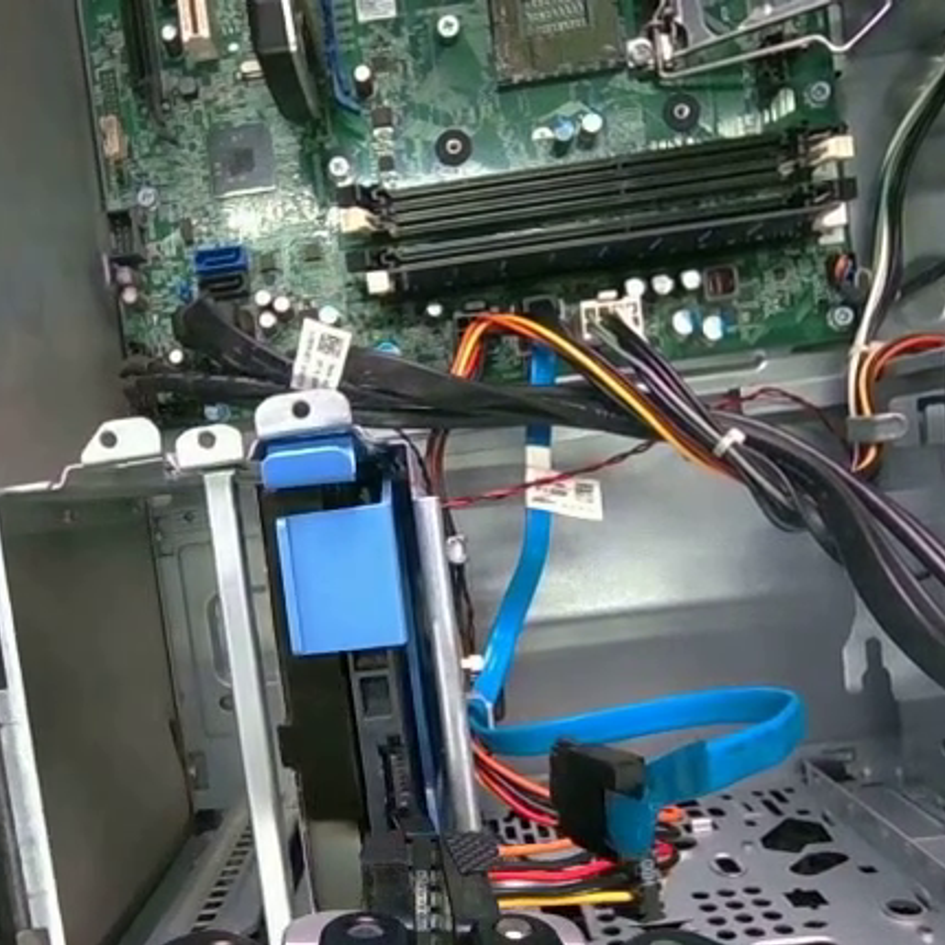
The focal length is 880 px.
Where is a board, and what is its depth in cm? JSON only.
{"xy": [220, 174], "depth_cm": 29.5}
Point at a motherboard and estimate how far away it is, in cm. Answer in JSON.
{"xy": [385, 170], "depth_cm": 29.1}
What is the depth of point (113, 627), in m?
0.26
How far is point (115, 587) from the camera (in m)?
0.27
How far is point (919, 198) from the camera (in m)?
0.29
